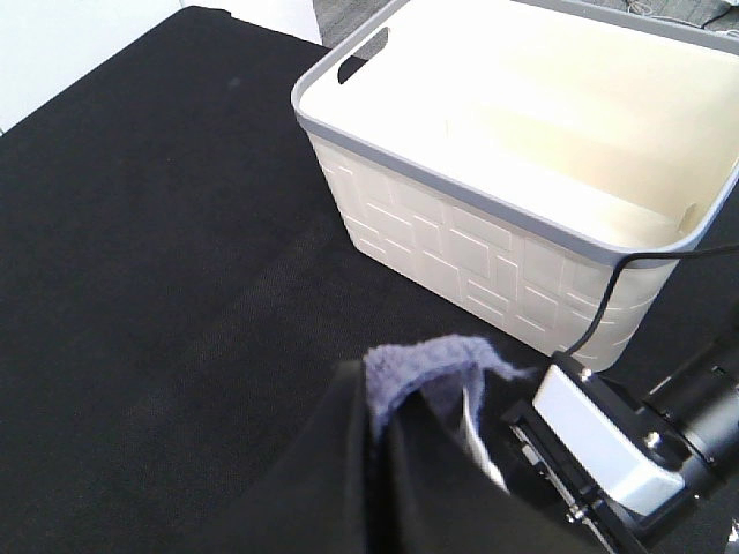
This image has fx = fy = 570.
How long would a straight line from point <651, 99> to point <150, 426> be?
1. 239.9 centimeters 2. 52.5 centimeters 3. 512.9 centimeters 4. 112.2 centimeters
2
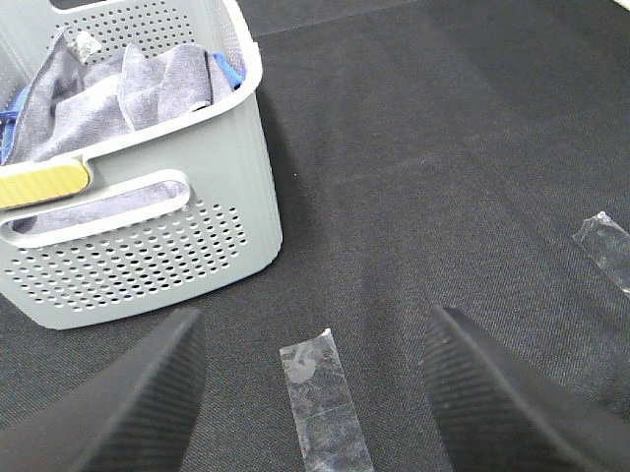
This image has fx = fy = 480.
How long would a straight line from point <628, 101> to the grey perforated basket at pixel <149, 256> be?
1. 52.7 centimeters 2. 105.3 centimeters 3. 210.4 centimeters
1
